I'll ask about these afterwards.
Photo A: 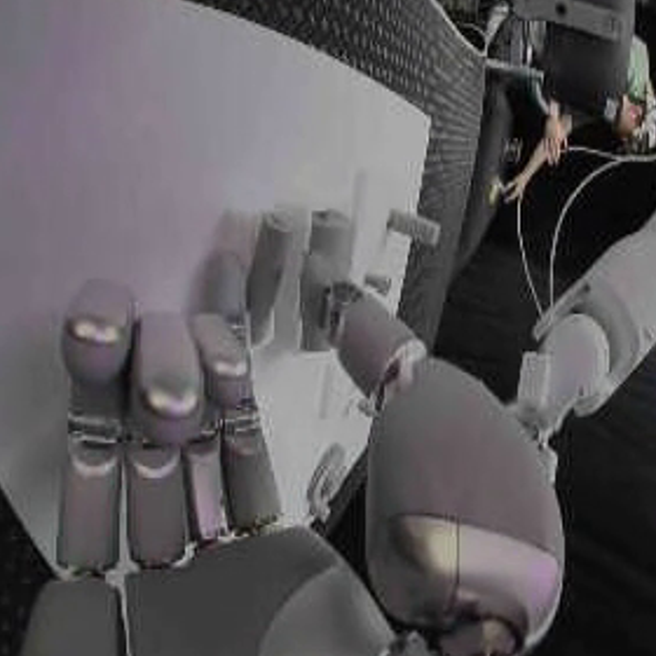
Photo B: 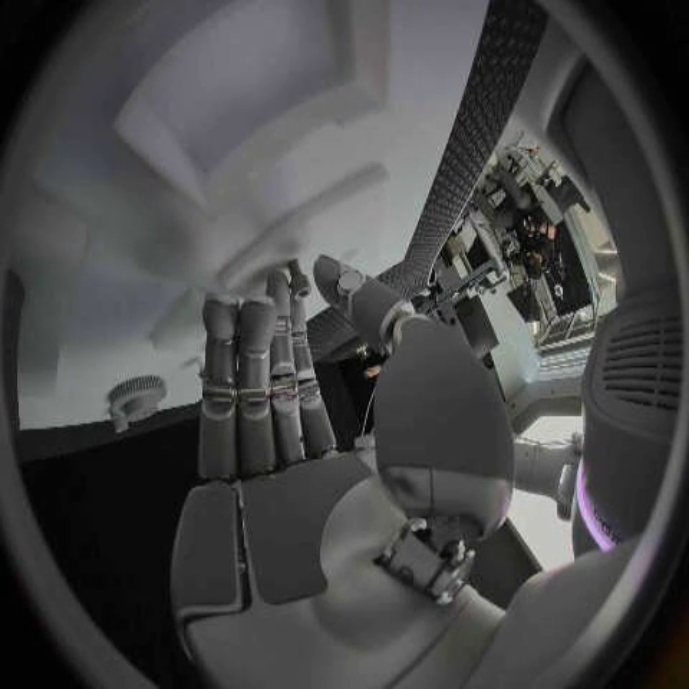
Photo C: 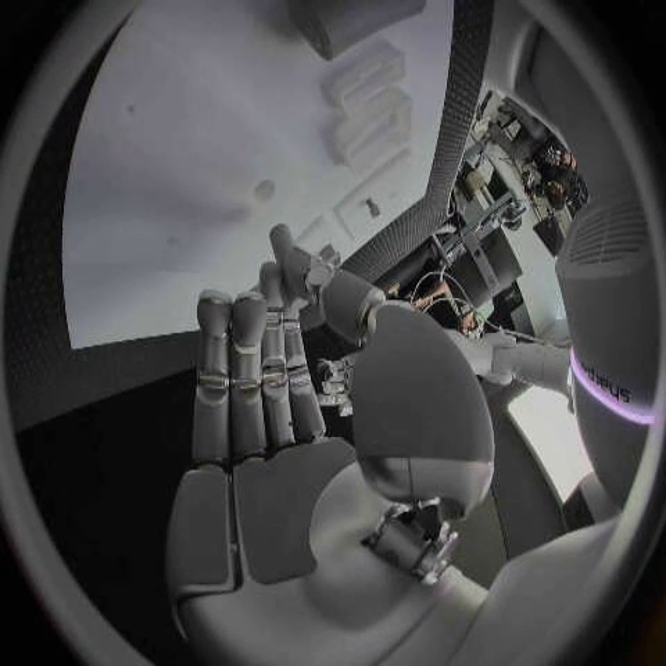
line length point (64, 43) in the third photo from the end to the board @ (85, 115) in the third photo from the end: 19 mm
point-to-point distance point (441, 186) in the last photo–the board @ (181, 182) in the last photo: 438 mm
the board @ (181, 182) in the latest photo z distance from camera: 74 mm
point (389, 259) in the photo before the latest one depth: 216 mm
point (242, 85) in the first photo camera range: 109 mm
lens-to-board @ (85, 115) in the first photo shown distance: 65 mm
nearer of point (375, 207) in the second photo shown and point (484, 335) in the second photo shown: point (375, 207) in the second photo shown
